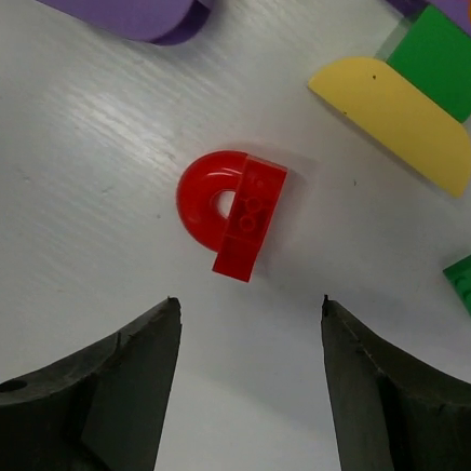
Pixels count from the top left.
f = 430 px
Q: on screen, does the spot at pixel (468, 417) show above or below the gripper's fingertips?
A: below
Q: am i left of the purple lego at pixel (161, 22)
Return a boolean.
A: false
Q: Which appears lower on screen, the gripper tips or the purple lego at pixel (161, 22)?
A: the gripper tips
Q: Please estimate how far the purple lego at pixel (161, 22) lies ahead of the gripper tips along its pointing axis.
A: 5.4 centimeters
